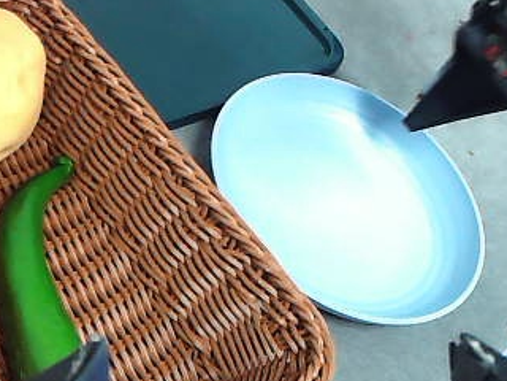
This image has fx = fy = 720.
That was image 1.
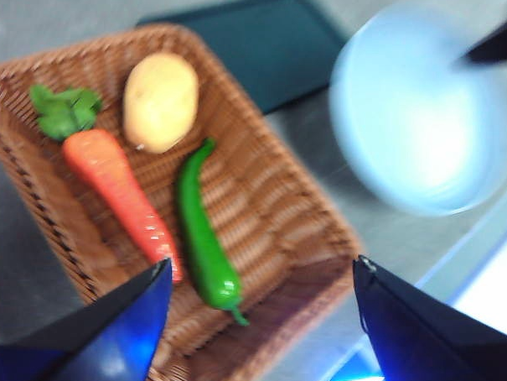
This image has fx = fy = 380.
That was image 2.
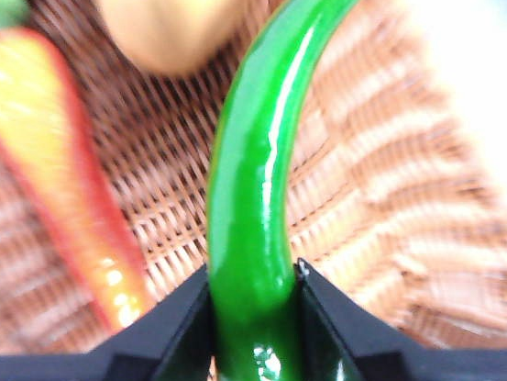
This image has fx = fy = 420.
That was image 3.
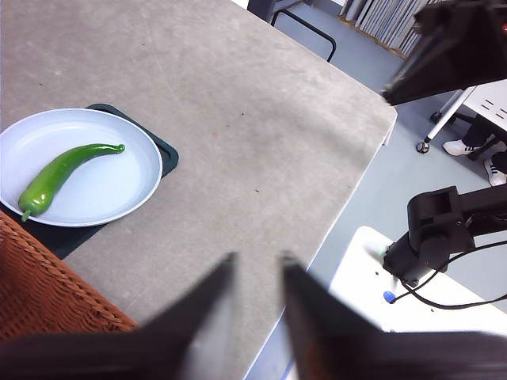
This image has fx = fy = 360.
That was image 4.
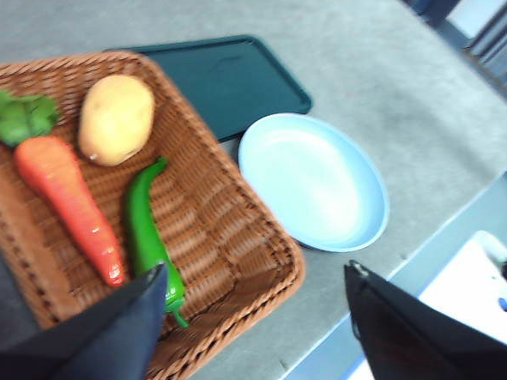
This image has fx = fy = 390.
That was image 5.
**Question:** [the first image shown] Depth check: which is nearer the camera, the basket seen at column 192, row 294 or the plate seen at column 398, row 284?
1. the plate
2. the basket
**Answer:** 2

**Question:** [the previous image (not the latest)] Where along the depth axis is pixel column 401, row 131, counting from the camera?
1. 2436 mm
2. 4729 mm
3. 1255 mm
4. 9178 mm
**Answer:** 1

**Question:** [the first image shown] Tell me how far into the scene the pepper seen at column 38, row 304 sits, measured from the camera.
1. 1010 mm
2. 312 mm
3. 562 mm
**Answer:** 2

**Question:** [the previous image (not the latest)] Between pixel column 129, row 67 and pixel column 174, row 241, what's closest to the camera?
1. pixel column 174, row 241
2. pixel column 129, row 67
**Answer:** 1

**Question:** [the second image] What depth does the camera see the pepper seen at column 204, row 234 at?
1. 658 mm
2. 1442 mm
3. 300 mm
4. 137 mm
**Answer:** 3

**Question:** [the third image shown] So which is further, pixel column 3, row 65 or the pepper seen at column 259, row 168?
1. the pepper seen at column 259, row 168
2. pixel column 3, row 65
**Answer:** 2

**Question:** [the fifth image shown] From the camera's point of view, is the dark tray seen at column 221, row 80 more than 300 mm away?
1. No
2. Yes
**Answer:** 2

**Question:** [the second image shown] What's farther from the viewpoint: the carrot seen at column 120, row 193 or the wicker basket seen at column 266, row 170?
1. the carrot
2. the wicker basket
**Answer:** 2

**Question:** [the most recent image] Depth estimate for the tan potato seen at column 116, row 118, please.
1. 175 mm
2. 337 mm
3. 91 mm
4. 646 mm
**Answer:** 2

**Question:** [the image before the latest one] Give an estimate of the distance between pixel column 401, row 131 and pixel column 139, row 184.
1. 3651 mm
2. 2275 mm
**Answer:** 2

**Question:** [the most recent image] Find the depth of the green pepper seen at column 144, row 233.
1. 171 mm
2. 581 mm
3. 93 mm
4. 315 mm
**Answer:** 4

